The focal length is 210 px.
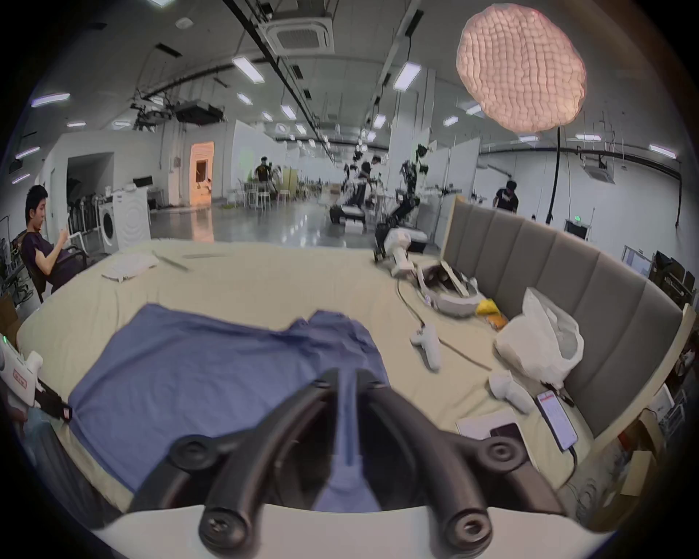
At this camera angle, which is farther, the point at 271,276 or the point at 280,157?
the point at 280,157

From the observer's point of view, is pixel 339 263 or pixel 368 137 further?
pixel 368 137

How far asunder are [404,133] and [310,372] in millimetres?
6379

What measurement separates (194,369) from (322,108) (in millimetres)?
7987

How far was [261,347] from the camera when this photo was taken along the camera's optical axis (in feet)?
1.28

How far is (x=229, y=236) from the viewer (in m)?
2.81

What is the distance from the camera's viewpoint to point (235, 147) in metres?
5.08

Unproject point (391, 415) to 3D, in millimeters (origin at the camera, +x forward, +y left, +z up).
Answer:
(64, -15, -50)

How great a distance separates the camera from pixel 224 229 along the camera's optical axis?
3.14m

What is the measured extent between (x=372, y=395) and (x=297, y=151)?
7677mm

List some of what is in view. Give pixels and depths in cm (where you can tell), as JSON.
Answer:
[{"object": "shirt", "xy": [197, 375], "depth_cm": 28.9}, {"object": "plastic bag", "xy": [537, 341]}, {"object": "grey headboard", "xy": [568, 288]}]

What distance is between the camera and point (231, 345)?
376mm

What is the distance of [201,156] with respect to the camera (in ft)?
16.47

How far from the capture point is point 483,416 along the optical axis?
0.911 feet

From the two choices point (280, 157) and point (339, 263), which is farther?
point (280, 157)

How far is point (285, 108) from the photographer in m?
5.17

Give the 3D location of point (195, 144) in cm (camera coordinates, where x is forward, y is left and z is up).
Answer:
(469.3, 523.8, 459.6)

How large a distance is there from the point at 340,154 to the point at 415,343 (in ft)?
23.47
